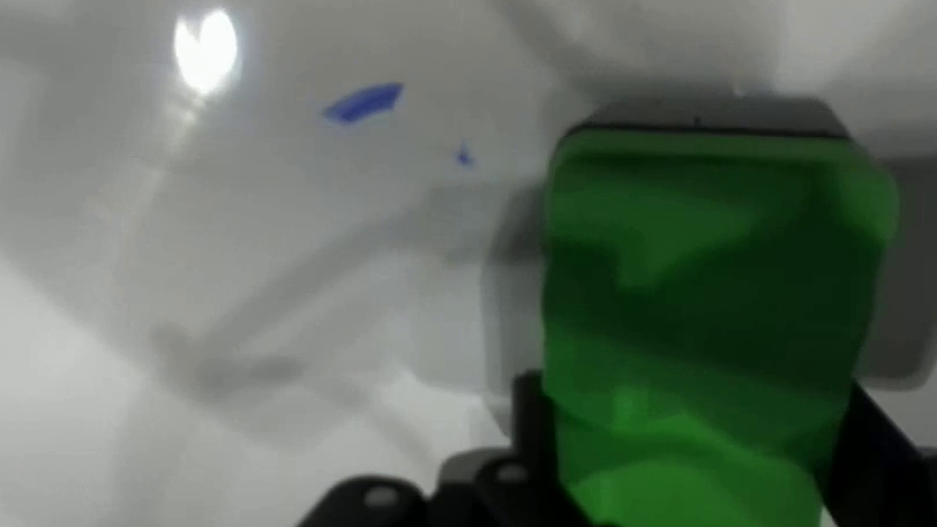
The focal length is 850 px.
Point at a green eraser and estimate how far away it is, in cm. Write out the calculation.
Location: (720, 231)
Endpoints: (543, 365), (852, 379)
Apparent size = √((852 - 543)² + (379 - 365)²) = 309 px
Physical size ≈ 5.3 cm
Depth = focal length × physical size / apparent size = 850 × 5.3 / 309 = 14.6 cm
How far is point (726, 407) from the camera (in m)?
0.147
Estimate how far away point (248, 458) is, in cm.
18.0
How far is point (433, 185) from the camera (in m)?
0.153
